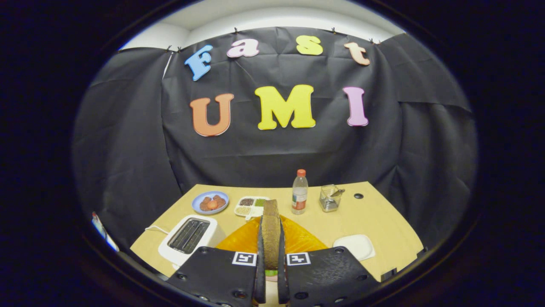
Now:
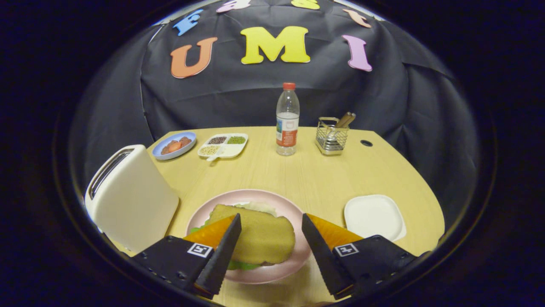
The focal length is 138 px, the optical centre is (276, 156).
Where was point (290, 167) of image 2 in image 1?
[301, 223]
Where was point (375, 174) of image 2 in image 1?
[360, 222]
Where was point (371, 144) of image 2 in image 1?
[362, 196]
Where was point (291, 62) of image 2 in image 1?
[300, 128]
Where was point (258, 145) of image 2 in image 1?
[277, 206]
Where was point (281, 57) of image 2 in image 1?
[291, 123]
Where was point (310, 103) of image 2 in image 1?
[315, 164]
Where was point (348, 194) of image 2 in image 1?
[337, 238]
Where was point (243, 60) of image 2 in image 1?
[260, 126]
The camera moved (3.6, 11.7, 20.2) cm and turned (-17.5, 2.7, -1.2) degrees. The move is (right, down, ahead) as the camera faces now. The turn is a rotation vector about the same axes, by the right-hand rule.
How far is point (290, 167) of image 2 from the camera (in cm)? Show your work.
In image 1: (301, 223)
Lens distortion: too large to triangulate
Estimated depth ≈ 36.5 cm
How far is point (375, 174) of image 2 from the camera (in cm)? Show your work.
In image 1: (360, 222)
Lens distortion: too large to triangulate
Estimated depth ≈ 32.0 cm
